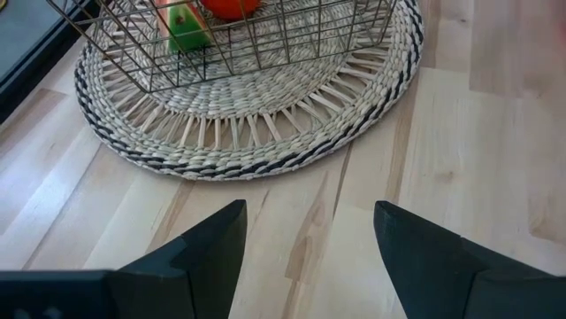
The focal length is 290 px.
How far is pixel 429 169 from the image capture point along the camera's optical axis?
0.755ft

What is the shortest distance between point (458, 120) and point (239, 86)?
8.05 inches

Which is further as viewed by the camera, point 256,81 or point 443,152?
point 256,81

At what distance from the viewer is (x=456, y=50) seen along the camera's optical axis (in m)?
0.28

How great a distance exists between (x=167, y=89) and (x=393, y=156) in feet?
0.75

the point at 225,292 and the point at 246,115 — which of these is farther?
the point at 246,115

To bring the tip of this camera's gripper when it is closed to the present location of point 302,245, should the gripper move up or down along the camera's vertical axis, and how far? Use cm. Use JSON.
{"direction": "down", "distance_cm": 4.3}

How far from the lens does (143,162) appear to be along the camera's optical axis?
0.26m

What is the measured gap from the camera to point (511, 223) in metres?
0.20

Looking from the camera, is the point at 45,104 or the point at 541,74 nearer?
the point at 541,74

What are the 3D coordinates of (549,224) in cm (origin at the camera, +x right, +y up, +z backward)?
(18.8, -4.4, -20.2)

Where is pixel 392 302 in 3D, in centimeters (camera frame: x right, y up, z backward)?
(7.2, -9.4, -19.2)

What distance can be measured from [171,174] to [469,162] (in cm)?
24.8

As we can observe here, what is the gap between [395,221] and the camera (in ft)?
0.29

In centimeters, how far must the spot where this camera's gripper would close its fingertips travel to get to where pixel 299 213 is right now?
11.9

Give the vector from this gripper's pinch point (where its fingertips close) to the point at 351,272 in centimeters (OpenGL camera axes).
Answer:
(3.7, -5.9, -9.4)

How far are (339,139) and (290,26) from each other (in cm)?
15.6

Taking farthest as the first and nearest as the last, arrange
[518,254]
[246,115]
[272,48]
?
[272,48]
[246,115]
[518,254]

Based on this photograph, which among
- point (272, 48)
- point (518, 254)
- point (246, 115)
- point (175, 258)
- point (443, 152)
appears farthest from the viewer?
point (272, 48)

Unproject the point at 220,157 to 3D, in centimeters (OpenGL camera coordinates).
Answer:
(-5.6, 0.5, -24.9)

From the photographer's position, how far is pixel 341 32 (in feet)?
1.00

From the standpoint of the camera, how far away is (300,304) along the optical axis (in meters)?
0.20

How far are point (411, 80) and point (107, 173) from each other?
30.0 centimetres

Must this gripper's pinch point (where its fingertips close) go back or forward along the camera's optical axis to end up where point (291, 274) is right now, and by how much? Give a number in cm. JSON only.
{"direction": "forward", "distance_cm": 9.8}

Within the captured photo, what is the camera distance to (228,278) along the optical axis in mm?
83

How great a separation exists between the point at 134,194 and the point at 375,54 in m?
0.26

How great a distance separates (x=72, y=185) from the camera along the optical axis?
26.3 cm
